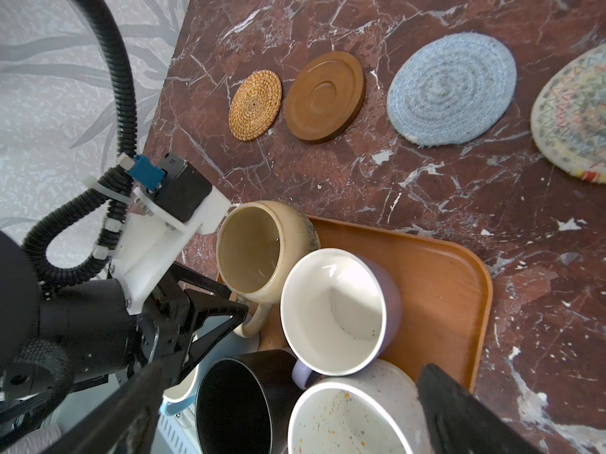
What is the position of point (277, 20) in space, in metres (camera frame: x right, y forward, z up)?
(-0.042, 0.407, 0.307)

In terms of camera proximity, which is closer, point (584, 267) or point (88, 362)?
point (88, 362)

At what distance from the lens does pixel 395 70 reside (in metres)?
0.30

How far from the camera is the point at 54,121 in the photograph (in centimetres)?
48.8

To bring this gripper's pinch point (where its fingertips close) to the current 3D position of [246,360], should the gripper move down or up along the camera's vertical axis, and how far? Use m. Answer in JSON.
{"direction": "down", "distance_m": 0.055}

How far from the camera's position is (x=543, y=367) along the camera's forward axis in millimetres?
201

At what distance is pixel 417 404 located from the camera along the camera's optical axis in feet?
0.63

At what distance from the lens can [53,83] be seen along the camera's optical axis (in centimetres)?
47.3

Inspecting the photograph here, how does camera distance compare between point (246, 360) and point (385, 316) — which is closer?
point (385, 316)

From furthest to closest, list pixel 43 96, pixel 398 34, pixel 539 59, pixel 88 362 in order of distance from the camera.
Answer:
pixel 43 96 > pixel 398 34 > pixel 539 59 > pixel 88 362

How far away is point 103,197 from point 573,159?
32.2 centimetres

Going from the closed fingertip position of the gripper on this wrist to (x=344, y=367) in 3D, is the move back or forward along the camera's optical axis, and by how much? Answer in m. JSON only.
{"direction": "forward", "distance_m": 0.093}

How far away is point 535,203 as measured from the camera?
218 mm

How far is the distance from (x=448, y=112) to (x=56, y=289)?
332 mm

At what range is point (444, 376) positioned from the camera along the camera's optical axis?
85 mm

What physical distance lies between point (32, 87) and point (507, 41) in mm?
731

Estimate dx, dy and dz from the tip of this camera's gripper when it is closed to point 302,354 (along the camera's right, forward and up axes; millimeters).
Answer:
(6, 107, -43)

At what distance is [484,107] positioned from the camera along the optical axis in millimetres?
241

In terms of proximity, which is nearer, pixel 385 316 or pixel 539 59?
pixel 385 316

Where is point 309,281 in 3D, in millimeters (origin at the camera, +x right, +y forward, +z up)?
(5, 232, -46)

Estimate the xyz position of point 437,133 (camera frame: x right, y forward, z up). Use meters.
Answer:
(0.128, 0.257, 0.085)

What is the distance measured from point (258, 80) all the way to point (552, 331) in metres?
0.43

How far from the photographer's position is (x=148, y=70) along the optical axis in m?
0.59

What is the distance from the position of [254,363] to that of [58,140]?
613mm

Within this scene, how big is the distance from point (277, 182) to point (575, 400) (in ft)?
1.08

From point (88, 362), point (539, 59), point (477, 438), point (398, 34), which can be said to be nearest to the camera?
point (477, 438)

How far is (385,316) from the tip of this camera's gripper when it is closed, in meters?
0.10
